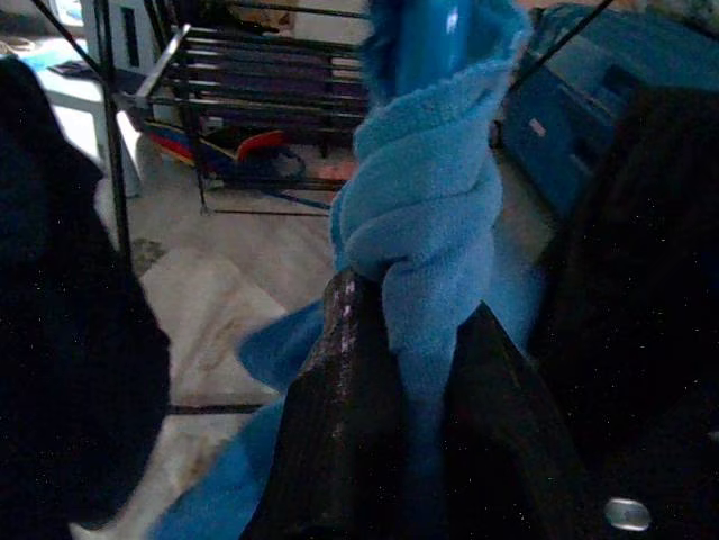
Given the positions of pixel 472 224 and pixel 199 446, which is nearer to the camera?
pixel 472 224

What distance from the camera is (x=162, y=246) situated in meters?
1.111

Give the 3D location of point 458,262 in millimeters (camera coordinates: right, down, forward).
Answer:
(14, 0, 64)

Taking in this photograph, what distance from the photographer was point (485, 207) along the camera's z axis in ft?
0.218

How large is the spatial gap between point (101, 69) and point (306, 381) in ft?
2.424

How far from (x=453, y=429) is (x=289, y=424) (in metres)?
0.022

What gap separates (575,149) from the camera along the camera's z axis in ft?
2.099

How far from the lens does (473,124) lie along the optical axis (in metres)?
0.064

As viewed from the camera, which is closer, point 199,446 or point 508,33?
point 508,33

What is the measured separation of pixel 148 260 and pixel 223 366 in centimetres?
35.8

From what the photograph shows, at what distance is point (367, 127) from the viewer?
70 mm

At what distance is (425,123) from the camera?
0.064 m

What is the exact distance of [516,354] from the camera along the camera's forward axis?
6.6 centimetres

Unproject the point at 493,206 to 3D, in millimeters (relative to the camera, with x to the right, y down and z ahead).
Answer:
(20, -9, 68)

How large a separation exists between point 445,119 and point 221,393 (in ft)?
2.885

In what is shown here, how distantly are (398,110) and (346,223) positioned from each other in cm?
1.9

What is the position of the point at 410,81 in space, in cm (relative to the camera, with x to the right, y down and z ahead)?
(0.8, -2.7, 6.8)

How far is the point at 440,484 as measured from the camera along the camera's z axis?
2.49 inches

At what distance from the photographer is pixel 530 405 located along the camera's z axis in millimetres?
59

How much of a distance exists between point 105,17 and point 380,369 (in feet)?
2.522
